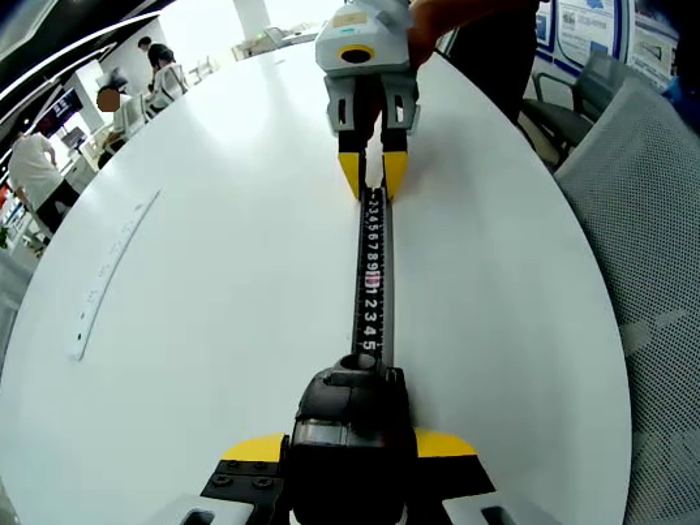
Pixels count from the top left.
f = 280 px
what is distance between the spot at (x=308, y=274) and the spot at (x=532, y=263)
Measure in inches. 7.4
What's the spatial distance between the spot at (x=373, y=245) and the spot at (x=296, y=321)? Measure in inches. 3.4
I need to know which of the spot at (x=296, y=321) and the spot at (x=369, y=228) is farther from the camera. spot at (x=369, y=228)
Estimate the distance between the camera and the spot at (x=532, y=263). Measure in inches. 7.8
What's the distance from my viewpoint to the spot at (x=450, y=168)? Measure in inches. 11.1
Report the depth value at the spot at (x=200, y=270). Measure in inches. 9.9
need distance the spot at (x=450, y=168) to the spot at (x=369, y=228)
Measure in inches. 5.0
